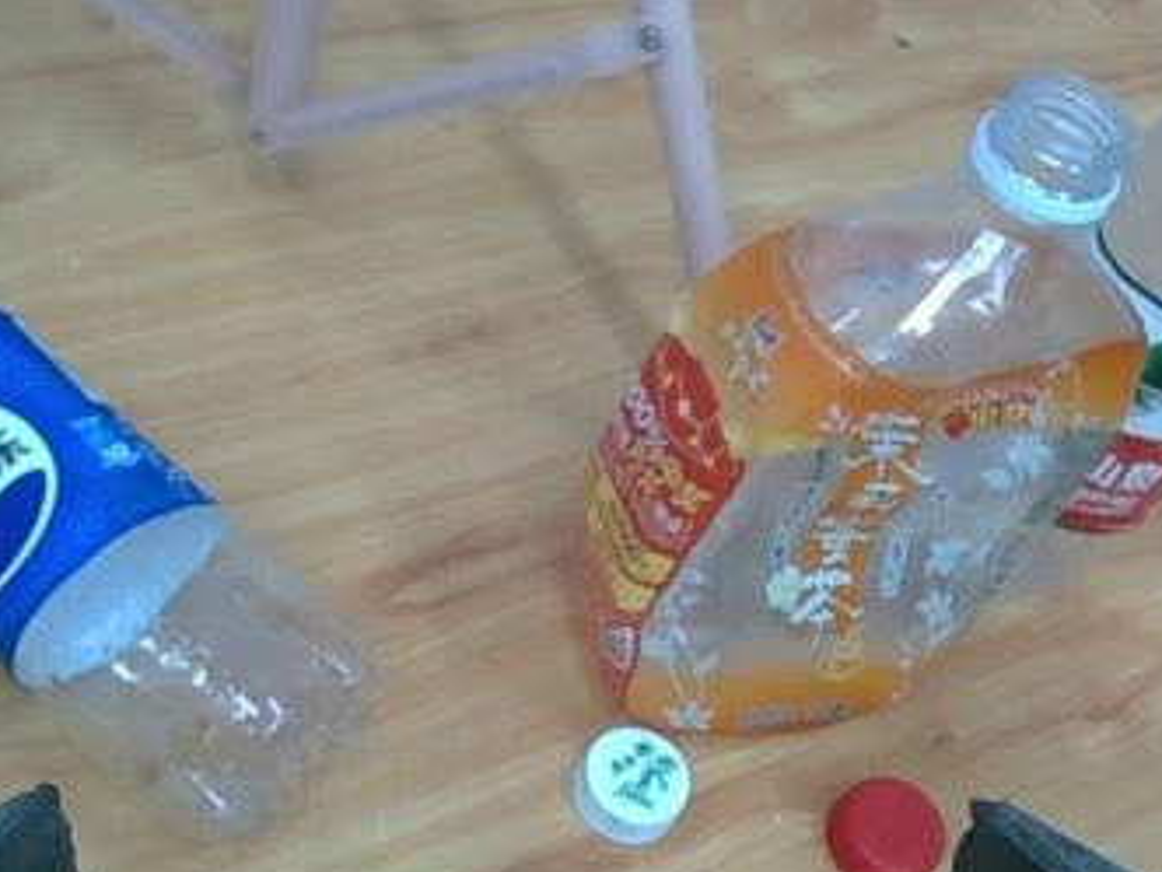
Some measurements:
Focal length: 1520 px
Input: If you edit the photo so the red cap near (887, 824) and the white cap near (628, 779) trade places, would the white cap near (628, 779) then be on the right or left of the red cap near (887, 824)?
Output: right
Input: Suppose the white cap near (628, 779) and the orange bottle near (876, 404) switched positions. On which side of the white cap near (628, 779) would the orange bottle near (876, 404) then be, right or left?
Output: left
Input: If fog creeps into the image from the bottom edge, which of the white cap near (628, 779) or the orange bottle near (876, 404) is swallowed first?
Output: the white cap
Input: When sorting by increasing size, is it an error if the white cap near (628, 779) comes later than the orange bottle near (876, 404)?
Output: yes
